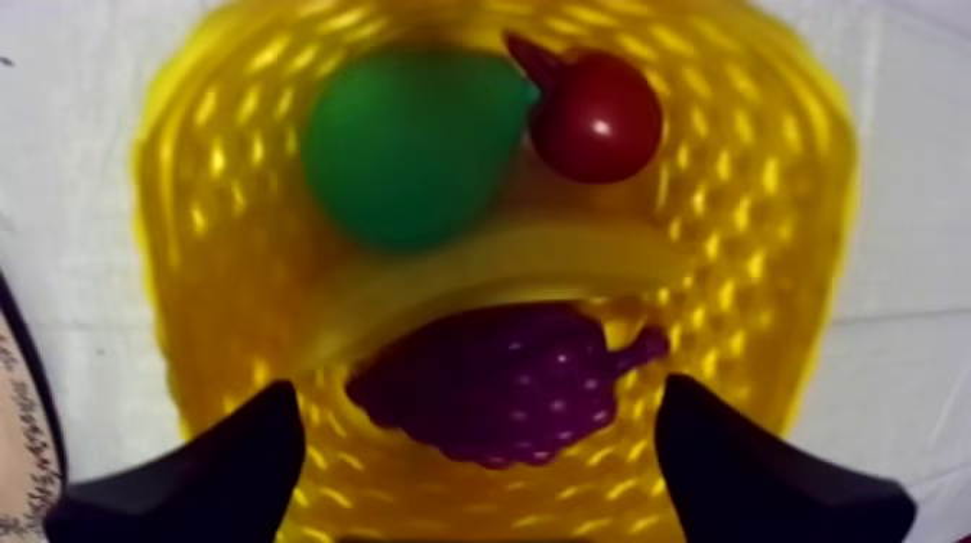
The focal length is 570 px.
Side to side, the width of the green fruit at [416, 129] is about 2.6 inches.
